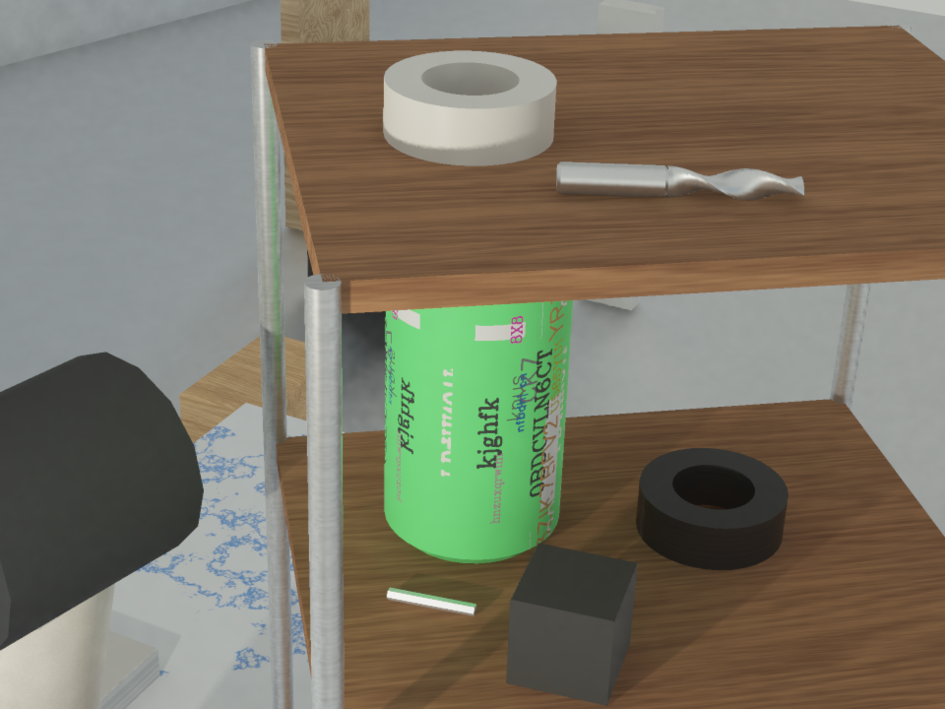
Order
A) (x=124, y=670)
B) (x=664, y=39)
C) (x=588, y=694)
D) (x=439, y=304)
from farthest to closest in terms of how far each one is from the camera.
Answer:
(x=124, y=670)
(x=664, y=39)
(x=588, y=694)
(x=439, y=304)

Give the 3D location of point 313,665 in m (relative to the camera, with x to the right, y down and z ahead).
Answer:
(-0.049, 0.095, 0.520)

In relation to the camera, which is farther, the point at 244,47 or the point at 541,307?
the point at 244,47

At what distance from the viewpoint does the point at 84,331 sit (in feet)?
9.719

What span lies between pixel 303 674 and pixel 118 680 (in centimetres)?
12.3

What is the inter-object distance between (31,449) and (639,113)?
238 mm

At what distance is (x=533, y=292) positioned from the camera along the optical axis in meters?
0.475

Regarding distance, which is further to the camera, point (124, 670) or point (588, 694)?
point (124, 670)

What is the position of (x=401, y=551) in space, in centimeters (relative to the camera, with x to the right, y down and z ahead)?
(-2.7, 7.5, 64.9)

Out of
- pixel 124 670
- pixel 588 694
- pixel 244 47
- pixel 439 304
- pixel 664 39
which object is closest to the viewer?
pixel 439 304

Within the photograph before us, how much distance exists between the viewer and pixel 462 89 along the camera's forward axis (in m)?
0.571

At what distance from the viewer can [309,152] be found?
543mm

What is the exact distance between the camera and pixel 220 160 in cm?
366.9

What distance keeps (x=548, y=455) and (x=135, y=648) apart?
0.566 meters

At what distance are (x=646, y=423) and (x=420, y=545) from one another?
143 mm

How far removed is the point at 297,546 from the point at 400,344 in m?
0.096

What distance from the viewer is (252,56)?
636 millimetres

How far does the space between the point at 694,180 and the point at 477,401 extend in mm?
130

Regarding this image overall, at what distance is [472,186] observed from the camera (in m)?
0.523

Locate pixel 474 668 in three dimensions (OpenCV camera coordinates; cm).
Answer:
(0.1, 10.8, 58.9)

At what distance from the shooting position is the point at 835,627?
2.019 feet

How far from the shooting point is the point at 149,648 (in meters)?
1.114

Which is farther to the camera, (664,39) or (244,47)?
(244,47)
